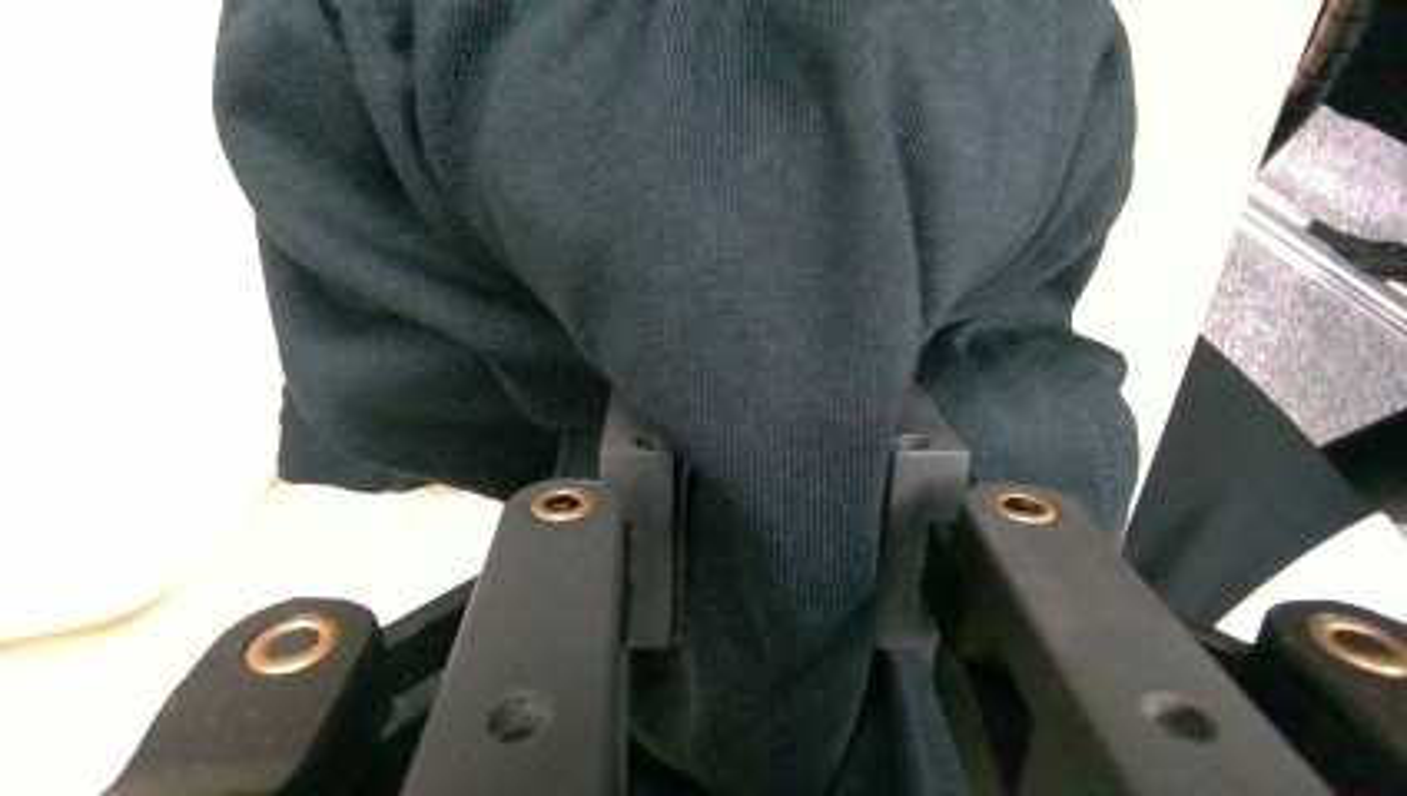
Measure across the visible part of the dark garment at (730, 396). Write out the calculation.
True span ≈ 12.8 cm
Endpoints: (293, 396), (1116, 396)
Span in pixels = 1116 − 293 = 823 px
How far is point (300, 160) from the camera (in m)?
0.090
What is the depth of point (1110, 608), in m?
0.062
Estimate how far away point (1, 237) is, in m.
0.157
